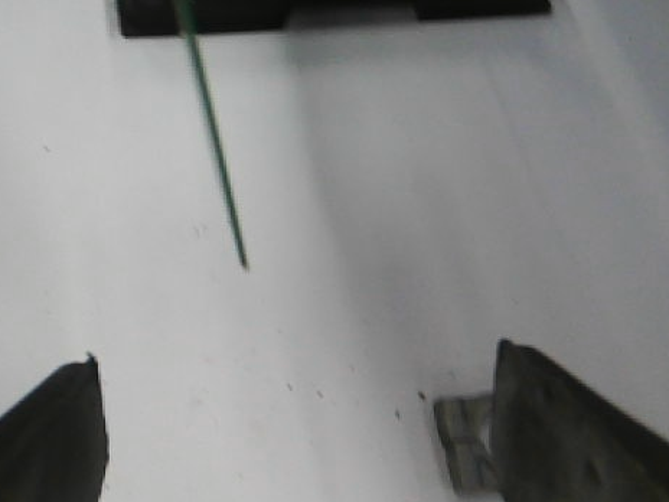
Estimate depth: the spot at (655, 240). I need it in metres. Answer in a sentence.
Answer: I'd say 0.411 meters.
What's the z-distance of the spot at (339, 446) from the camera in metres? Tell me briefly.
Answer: 0.321 meters.
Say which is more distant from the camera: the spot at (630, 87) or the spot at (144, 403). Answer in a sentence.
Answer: The spot at (630, 87) is the more distant one.
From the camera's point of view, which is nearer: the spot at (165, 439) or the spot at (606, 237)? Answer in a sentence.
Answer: It's the spot at (165, 439).
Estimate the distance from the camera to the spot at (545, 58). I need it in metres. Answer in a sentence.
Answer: It's 0.448 meters away.
